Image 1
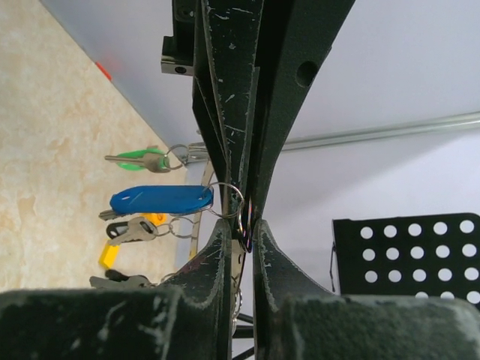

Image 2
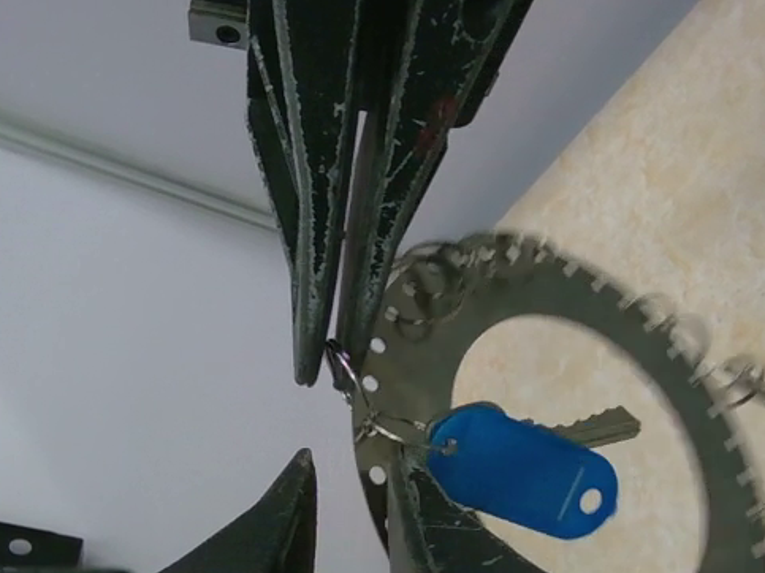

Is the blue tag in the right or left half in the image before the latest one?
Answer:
left
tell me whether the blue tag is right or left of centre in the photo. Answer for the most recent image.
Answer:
right
